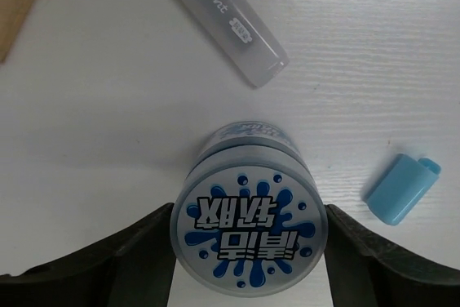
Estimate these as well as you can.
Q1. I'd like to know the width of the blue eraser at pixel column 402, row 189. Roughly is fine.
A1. 1 in.

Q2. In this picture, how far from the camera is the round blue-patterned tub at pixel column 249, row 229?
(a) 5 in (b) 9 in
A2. a

